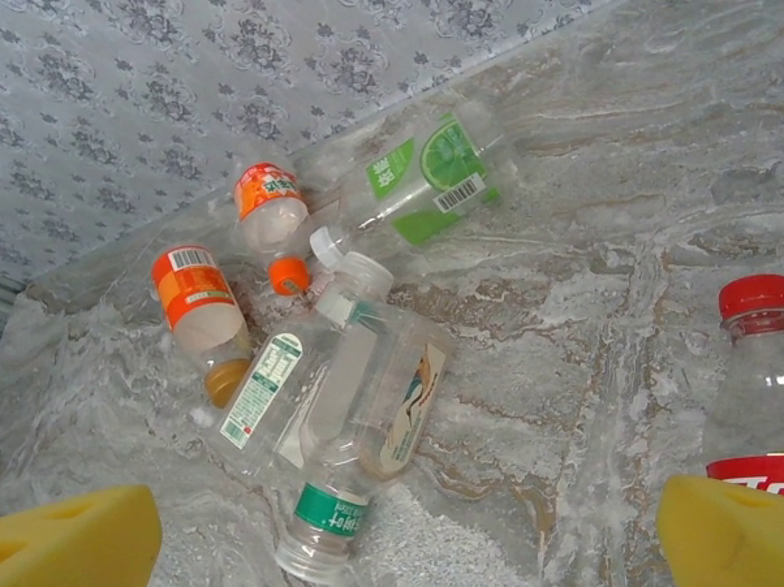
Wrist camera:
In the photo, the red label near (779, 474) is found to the right of the gripper.
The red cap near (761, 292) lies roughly 8.0 inches from the fingertips.
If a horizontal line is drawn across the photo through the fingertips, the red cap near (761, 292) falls above it.
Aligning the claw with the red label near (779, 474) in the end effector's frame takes 5.3 inches right and 2.2 inches down.
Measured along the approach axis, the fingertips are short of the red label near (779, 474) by 2.7 inches.
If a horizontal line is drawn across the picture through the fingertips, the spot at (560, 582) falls below it.
